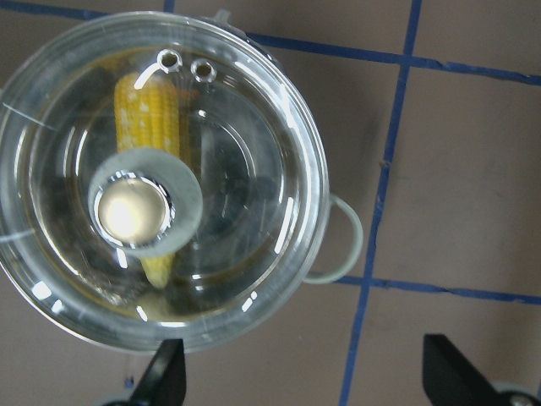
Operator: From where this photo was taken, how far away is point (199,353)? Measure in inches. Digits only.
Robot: 17.3
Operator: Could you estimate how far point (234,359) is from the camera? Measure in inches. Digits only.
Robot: 17.4
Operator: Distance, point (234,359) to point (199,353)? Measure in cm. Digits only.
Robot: 4.0
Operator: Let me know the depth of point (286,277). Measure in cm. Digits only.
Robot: 29.6
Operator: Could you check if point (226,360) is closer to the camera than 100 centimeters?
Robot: Yes.
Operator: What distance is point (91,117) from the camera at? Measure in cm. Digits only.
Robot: 31.9
